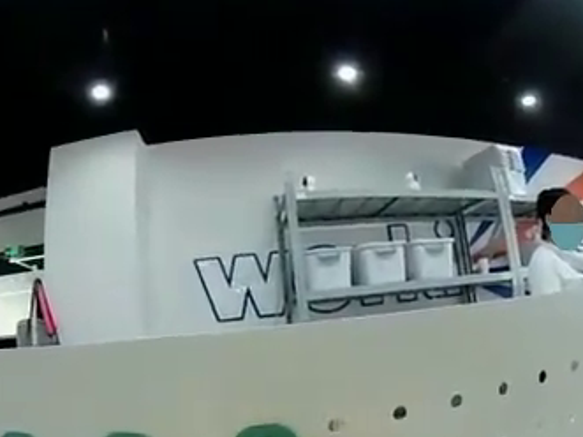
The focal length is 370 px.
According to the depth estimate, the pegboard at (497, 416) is thirteen centimetres from the camera.
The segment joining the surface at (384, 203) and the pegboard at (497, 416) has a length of two hundred thirty-two centimetres.
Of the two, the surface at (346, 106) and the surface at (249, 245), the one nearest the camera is the surface at (249, 245).
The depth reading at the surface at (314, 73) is two hundred seventy-five centimetres.
